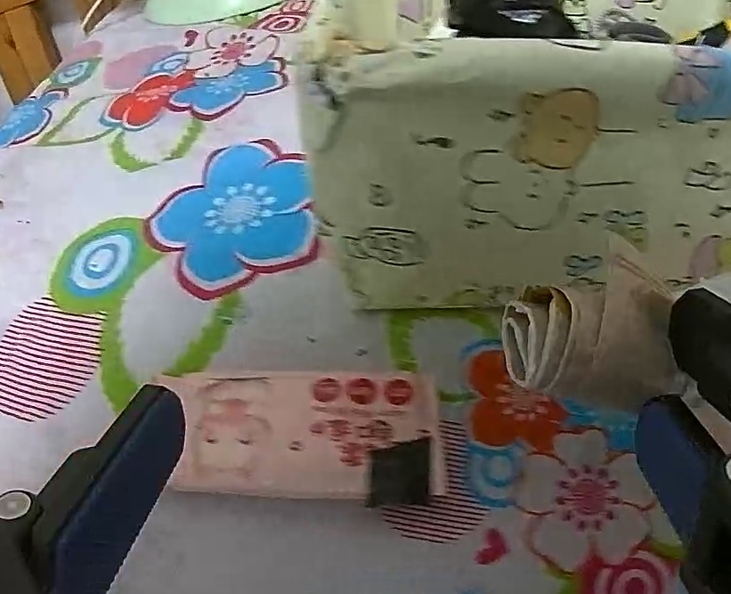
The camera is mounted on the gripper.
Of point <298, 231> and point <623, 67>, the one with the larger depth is point <298, 231>.
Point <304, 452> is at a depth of 15 cm.
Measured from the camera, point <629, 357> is 11 cm away.
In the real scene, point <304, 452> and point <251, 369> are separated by 4 cm, point to point.
